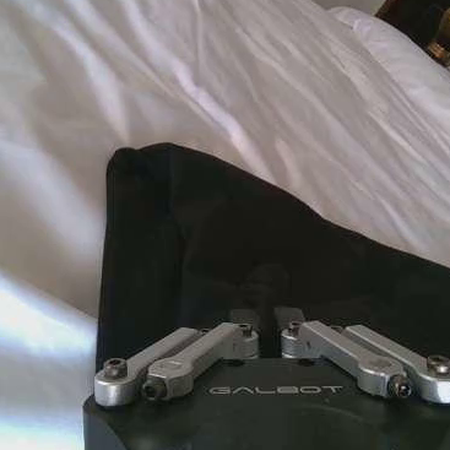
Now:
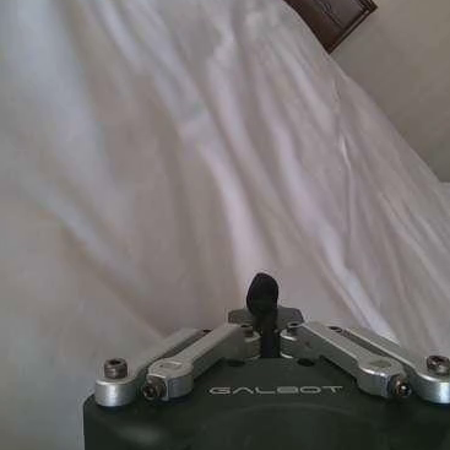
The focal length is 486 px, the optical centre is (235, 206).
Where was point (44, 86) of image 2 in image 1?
out of view
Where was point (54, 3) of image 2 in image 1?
out of view
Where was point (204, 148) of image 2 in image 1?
[52, 24]
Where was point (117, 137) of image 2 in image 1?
out of view
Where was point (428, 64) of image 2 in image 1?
out of view
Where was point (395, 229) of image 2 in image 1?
[253, 54]
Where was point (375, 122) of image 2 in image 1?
out of view
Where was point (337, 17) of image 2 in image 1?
out of view
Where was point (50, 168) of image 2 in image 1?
out of view
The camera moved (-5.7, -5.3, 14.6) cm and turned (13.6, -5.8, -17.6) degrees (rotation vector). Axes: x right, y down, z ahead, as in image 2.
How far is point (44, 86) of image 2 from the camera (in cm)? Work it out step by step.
Same point in image 1: out of view, so can't triangulate
Depth: about 22.3 cm
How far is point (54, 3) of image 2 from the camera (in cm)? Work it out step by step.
Same point in image 1: out of view, so can't triangulate
Depth: about 28.1 cm
